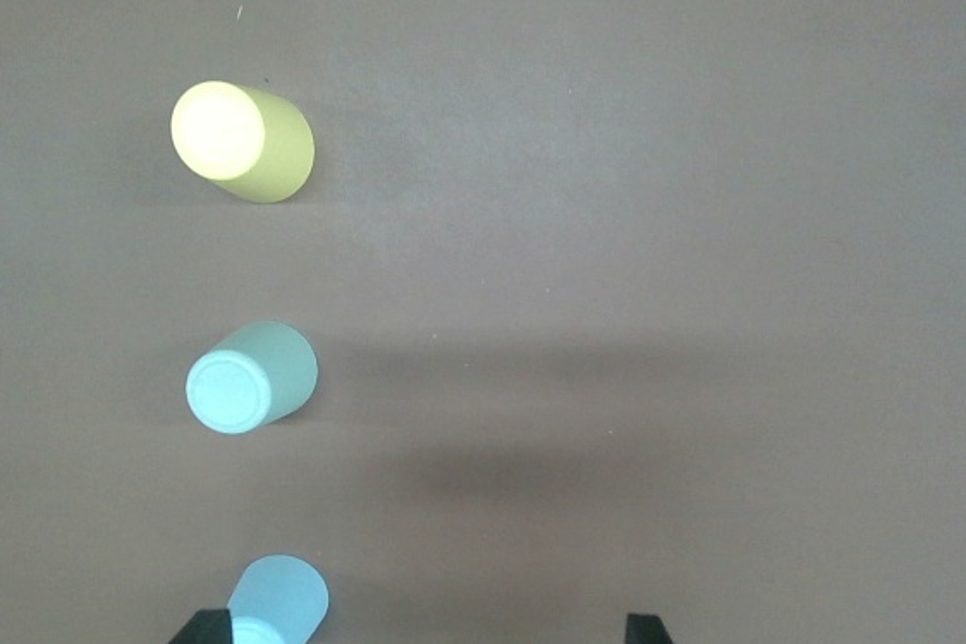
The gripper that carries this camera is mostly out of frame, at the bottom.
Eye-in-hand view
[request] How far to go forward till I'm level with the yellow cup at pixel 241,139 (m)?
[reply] About 0.248 metres
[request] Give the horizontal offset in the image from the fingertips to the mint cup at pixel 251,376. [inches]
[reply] Left 5.2 inches
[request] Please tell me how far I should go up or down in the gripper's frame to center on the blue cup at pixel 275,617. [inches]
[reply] Down 5.6 inches
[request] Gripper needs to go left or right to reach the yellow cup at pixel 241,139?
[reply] Left
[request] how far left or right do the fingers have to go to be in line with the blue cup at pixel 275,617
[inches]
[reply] Left 5.3 inches
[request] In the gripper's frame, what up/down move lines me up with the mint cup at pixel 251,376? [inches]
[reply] Up 1.4 inches
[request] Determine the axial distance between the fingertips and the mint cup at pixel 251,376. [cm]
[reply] About 26.6 centimetres
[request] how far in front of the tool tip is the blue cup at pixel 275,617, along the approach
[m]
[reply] About 0.301 metres
